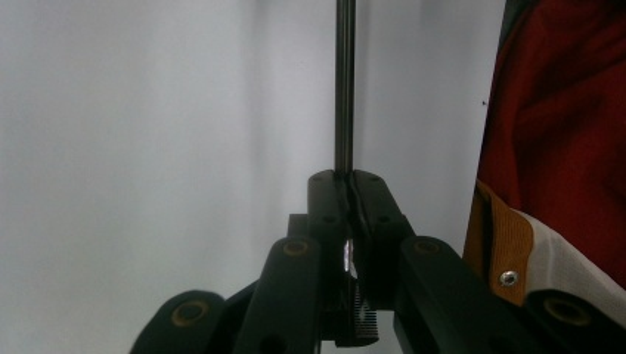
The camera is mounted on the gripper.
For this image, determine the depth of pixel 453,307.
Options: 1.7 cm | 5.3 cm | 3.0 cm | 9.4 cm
5.3 cm
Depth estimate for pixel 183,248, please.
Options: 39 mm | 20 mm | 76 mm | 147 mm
147 mm
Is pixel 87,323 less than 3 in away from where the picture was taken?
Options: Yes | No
No
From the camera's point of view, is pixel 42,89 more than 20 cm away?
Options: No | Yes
No
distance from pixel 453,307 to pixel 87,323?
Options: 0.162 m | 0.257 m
0.162 m
